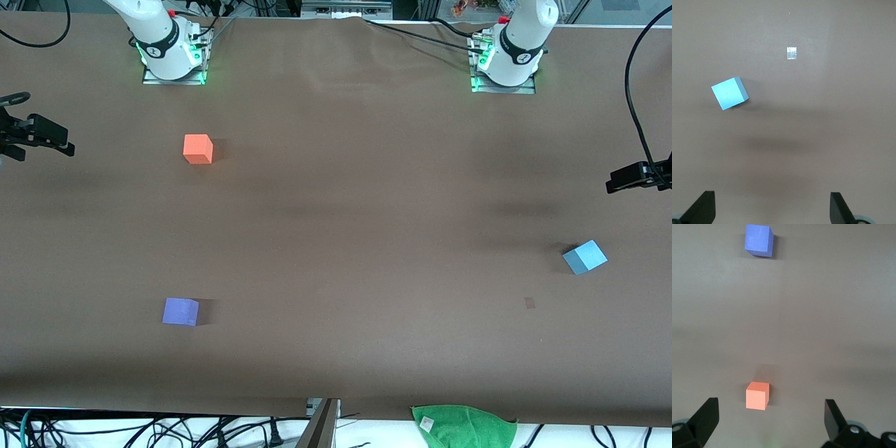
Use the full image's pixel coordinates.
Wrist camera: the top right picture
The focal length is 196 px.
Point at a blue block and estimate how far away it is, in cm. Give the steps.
Location: (730, 93)
Edge pixels: (716, 99), (744, 87)
Size in pixels = √((744 − 716)² + (99 − 87)²) = 30 px
Physical size ≈ 7.3 cm
Depth = focal length × physical size ÷ size in pixels = 196 × 7.3 ÷ 30 = 47.7 cm
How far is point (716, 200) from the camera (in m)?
0.607
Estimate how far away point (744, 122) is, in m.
0.545
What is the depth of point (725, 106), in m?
0.477
